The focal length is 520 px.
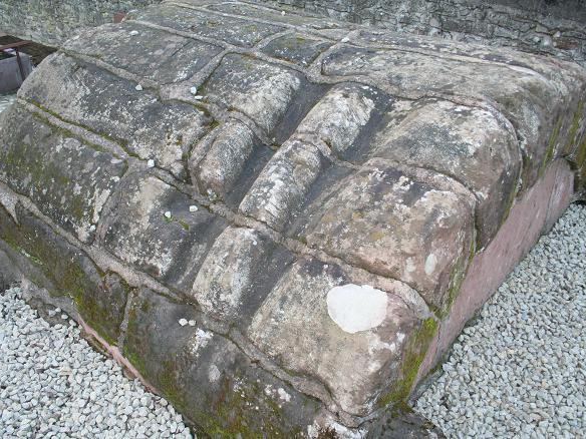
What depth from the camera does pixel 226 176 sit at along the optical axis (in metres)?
2.37

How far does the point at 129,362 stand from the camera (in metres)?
2.46

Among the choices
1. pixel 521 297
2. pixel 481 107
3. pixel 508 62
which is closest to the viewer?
pixel 481 107

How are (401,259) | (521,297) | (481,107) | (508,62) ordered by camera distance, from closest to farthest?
(401,259), (481,107), (508,62), (521,297)

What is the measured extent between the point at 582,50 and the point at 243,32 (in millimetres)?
4405

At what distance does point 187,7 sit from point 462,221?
255 centimetres

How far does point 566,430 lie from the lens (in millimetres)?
2487

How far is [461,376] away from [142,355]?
1.60 m

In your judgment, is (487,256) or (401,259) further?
(487,256)

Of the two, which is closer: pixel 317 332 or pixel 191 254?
pixel 317 332

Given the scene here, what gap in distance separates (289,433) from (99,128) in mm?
1828

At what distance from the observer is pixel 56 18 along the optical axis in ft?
34.2

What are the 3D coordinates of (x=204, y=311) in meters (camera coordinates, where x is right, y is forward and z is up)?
(-0.37, 2.18, -0.39)

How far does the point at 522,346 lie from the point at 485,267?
53cm

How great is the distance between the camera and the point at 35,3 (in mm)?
10594

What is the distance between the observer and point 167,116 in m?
2.64

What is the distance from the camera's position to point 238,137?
2444 mm

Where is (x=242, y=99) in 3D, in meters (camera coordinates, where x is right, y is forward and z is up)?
(-0.25, 2.58, 0.60)

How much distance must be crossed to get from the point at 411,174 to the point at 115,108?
1632 millimetres

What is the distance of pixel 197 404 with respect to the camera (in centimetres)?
214

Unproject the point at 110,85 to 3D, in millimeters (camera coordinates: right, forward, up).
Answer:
(-1020, 2880, 750)

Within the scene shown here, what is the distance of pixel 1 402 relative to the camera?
2.42 meters

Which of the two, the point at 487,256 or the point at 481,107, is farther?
the point at 487,256
